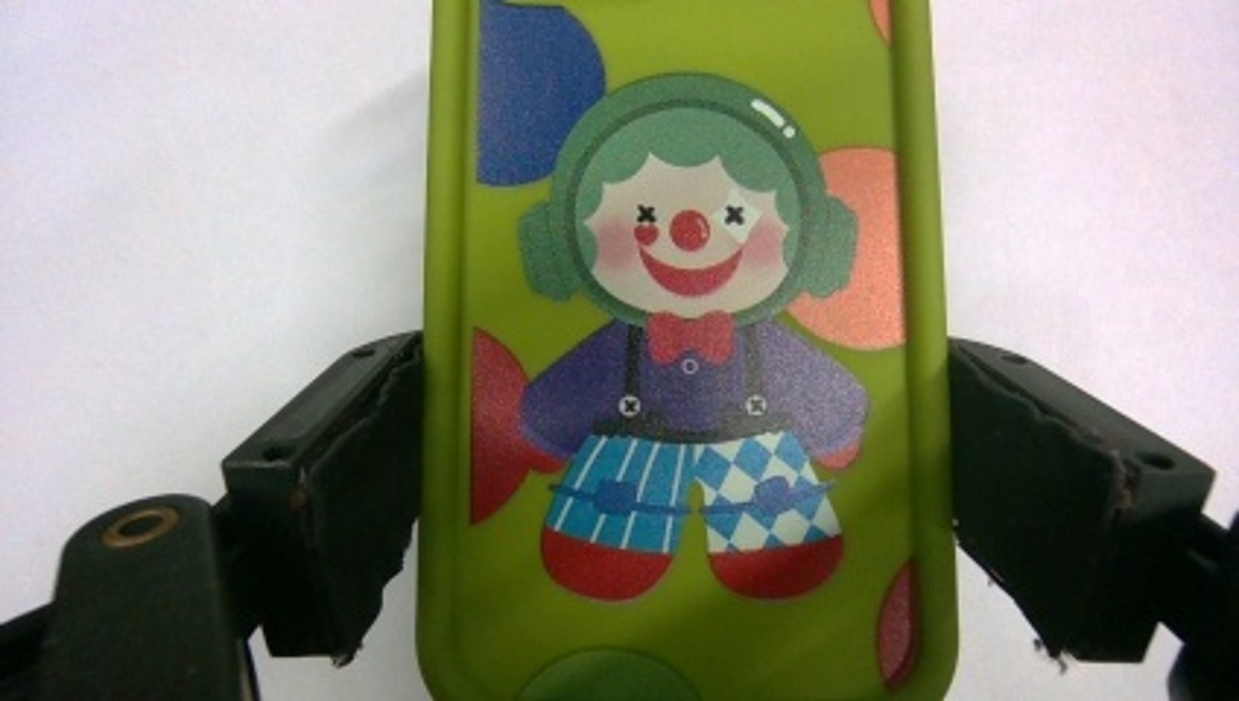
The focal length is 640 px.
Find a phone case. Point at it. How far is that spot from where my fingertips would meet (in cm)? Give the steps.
Where the fingertips would meet: pixel (673, 393), depth ≈ 11.4 cm
Phone case: pixel (691, 547), depth ≈ 8.0 cm
Ahead = object depth − fingertip depth = 8.0 − 11.4 = -3.4 cm
Right of the fingertips ≈ -0.1 cm
Down from the fingertips ≈ 1.7 cm
Straight-line distance = √(ahead² + right² + down²) = √((-3.4)² + (-0.1)² + 1.7²) = 3.8 cm
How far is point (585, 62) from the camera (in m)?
0.09
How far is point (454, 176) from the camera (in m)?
0.08
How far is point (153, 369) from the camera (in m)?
0.16
